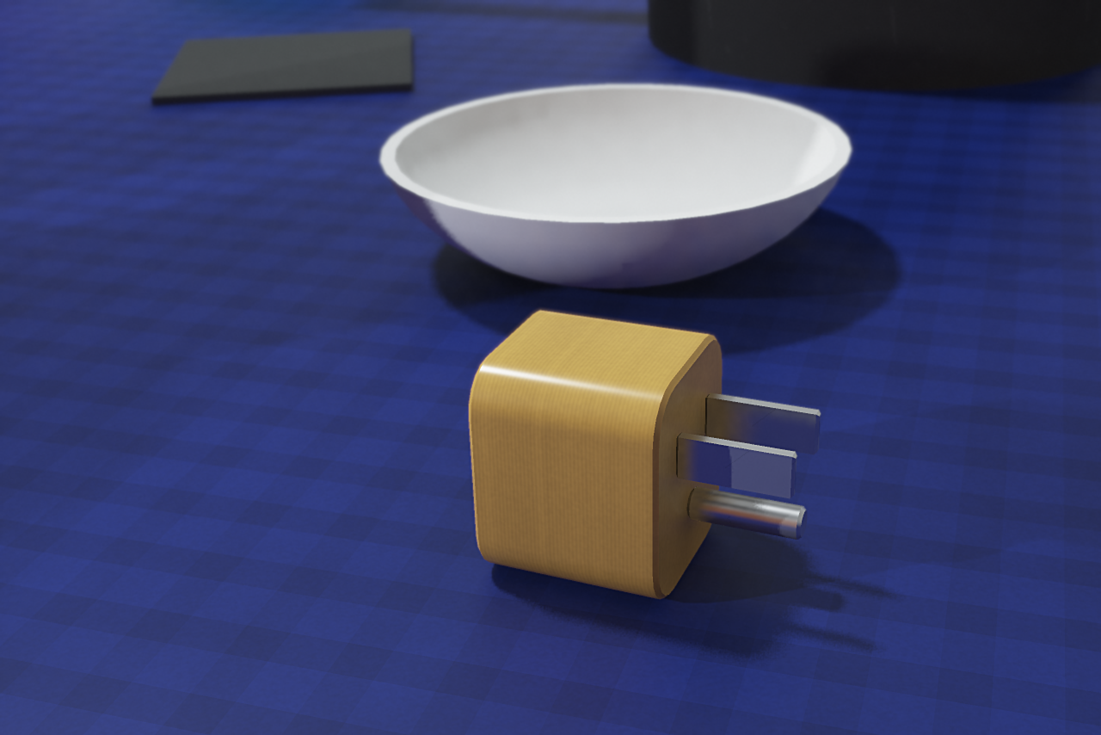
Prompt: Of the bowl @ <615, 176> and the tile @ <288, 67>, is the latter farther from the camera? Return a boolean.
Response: True

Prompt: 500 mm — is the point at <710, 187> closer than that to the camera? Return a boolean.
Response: True

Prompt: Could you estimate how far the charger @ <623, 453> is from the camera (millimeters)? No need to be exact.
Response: 188

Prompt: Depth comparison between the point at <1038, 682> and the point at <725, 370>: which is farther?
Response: point at <725, 370>

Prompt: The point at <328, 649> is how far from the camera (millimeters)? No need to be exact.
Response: 194

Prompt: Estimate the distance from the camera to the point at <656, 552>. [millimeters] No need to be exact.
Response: 193

